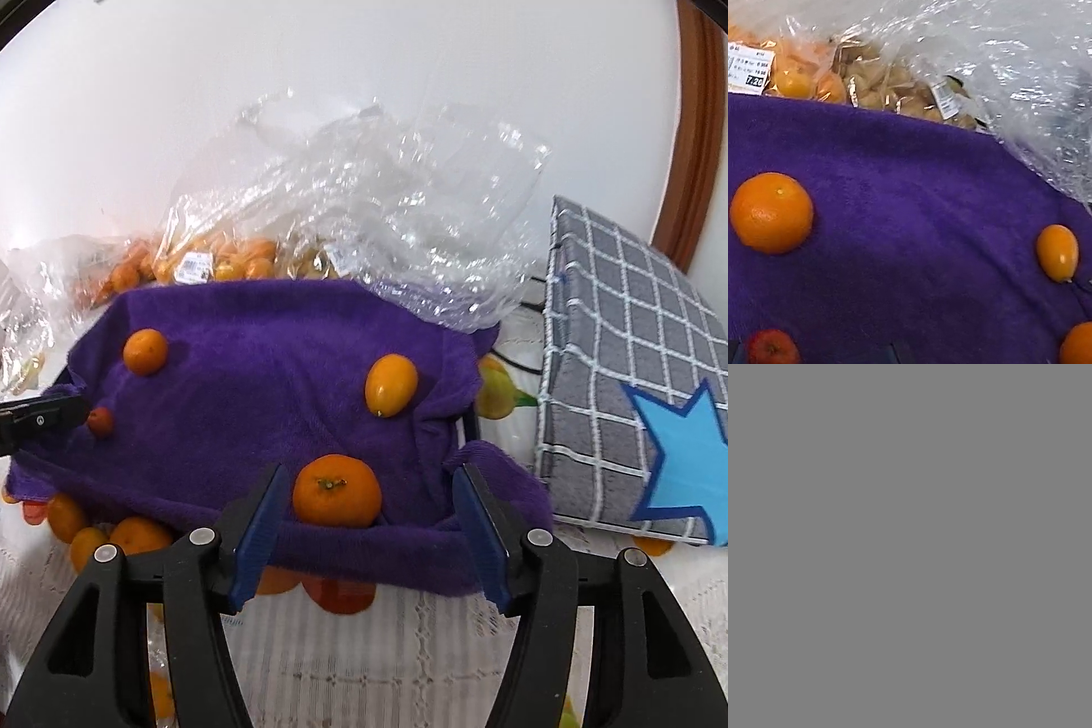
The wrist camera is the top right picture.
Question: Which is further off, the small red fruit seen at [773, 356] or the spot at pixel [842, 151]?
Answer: The spot at pixel [842, 151].

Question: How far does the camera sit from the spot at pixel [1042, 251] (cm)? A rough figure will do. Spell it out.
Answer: Twenty-eight centimetres.

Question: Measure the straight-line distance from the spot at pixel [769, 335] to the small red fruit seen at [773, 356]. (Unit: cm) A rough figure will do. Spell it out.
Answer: One centimetre.

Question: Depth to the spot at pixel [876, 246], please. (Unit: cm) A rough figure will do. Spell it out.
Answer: Twenty-two centimetres.

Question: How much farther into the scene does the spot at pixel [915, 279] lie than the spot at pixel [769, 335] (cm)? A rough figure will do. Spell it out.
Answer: Eight centimetres.

